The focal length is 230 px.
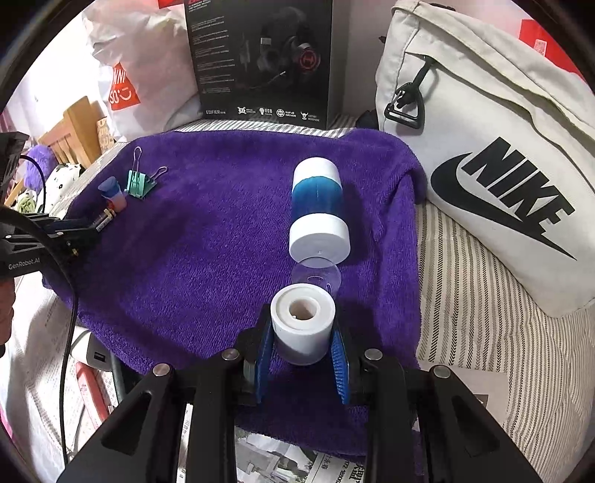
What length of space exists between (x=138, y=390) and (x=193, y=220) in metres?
0.146

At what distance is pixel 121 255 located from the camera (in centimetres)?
15.4

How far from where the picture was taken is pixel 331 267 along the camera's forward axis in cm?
13.1

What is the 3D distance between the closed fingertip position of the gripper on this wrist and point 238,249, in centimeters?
6.6

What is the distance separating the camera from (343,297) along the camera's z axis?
0.135m

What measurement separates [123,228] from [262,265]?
153 mm

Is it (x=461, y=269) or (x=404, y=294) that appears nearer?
(x=404, y=294)

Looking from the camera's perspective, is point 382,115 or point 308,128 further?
point 308,128

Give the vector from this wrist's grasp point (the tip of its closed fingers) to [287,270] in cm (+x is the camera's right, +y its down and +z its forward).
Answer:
(-1.1, -2.6, 1.7)

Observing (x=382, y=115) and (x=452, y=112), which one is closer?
(x=452, y=112)

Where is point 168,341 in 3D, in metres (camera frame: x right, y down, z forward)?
(-0.083, 0.055, 0.117)

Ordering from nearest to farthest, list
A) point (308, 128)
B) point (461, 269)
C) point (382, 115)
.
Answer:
point (461, 269) → point (382, 115) → point (308, 128)

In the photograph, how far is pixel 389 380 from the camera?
63 millimetres

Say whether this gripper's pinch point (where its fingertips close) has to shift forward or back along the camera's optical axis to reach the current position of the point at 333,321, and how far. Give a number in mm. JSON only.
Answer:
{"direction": "back", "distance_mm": 31}

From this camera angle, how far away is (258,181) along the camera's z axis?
197 millimetres

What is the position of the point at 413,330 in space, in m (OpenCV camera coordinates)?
(0.050, 0.035, 0.092)

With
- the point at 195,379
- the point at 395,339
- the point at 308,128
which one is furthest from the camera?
the point at 308,128

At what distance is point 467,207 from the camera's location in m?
0.148

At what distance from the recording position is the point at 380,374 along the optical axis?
66mm

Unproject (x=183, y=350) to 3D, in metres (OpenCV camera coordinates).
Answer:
(-0.071, 0.058, 0.115)

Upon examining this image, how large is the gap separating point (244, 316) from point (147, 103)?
13.82 inches

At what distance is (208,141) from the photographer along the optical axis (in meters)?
0.205

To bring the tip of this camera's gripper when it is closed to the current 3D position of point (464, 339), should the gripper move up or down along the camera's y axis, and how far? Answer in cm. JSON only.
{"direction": "down", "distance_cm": 2.2}

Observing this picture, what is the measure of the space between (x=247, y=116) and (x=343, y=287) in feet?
0.953

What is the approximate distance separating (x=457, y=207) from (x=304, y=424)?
19.0 centimetres

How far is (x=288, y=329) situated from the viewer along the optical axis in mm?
92

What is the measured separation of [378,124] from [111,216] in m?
0.335
